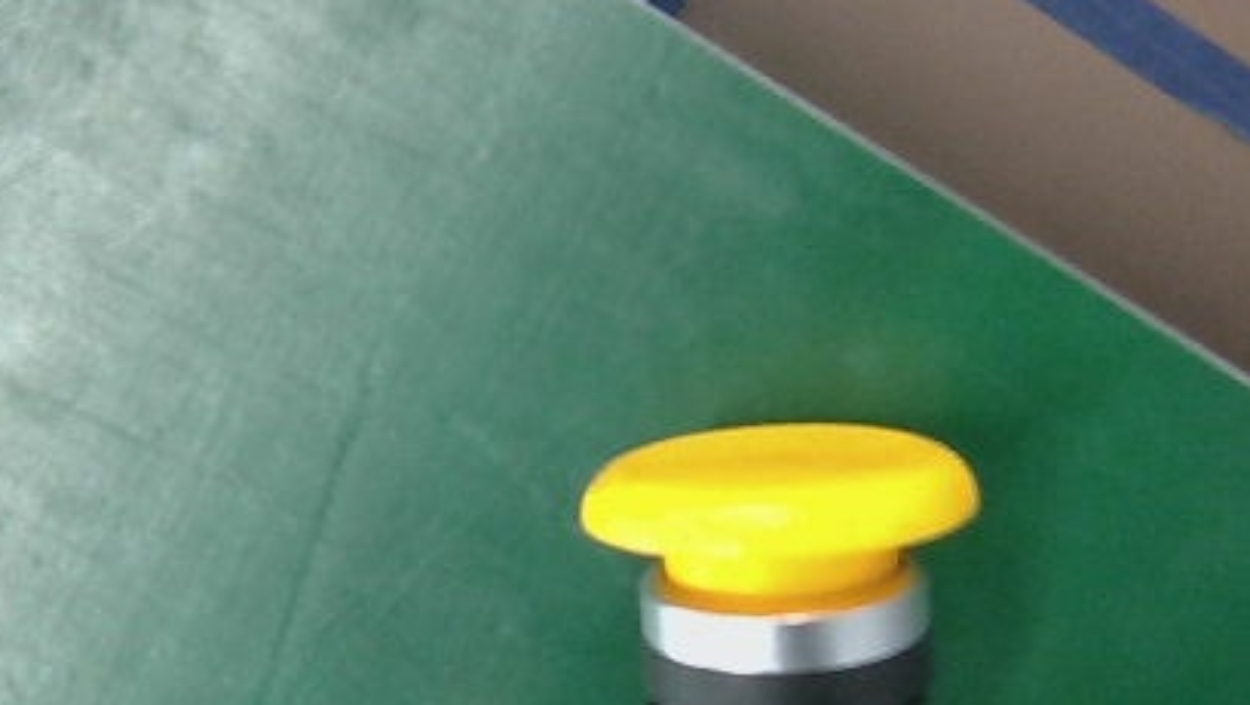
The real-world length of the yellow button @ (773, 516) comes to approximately 4.0 cm.
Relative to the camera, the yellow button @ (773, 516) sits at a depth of 13.8 cm.
